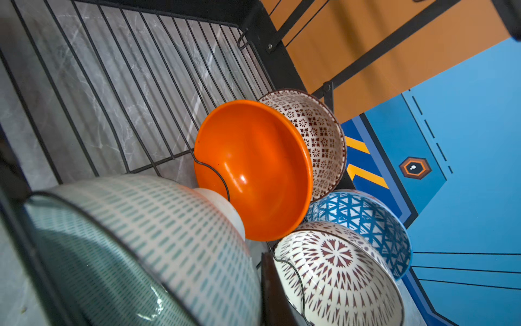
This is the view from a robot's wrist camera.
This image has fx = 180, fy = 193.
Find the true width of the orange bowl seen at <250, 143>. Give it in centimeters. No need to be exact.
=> The span of the orange bowl seen at <250, 143> from edge to edge is 10 cm.
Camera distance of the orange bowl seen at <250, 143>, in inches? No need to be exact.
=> Along the camera's viewing axis, the orange bowl seen at <250, 143> is 6 in out.
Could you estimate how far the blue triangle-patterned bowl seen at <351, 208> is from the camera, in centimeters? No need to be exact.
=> Along the camera's viewing axis, the blue triangle-patterned bowl seen at <351, 208> is 25 cm out.
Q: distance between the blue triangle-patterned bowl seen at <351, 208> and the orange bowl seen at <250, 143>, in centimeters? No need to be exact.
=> Going straight from the blue triangle-patterned bowl seen at <351, 208> to the orange bowl seen at <250, 143> covers 18 cm.
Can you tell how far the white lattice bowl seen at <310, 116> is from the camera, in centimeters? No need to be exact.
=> In camera coordinates, the white lattice bowl seen at <310, 116> has a depth of 19 cm.
